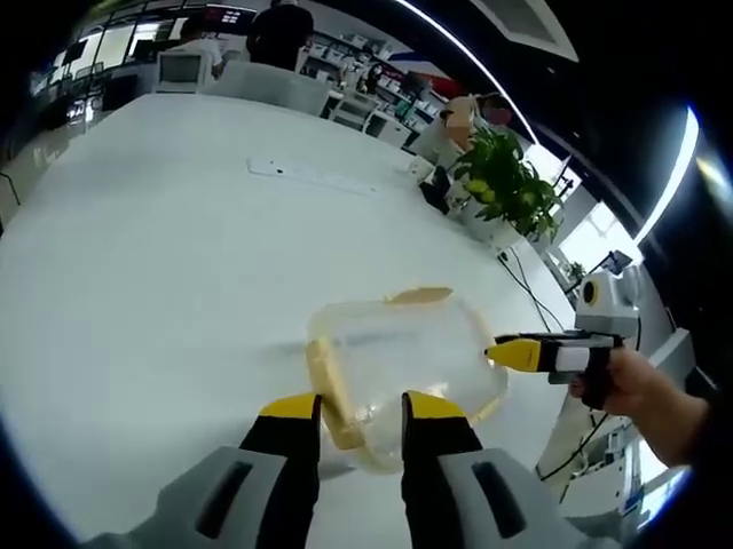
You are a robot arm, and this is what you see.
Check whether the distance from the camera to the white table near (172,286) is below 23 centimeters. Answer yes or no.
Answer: Yes
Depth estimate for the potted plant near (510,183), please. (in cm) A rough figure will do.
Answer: 53 centimeters
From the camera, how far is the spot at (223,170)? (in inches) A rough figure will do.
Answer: 11 inches
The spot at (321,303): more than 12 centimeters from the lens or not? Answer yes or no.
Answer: Yes
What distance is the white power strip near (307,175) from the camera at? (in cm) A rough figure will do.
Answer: 39 centimeters
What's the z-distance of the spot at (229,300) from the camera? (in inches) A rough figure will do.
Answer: 7 inches
